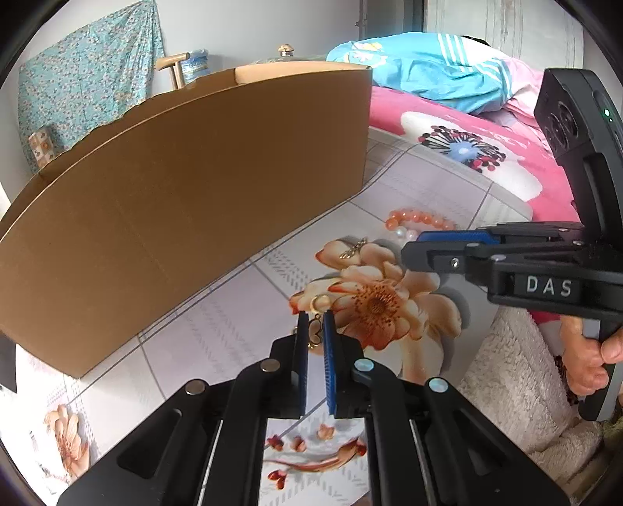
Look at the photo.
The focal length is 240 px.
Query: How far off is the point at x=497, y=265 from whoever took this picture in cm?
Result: 7.2
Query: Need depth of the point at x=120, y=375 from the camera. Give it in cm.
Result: 10.6
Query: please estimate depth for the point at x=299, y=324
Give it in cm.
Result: 10.4
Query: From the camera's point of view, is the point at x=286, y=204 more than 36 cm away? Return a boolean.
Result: False
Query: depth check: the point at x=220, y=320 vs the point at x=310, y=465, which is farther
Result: point at x=220, y=320
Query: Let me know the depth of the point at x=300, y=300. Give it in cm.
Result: 14.2
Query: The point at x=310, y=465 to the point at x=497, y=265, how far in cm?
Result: 11.9
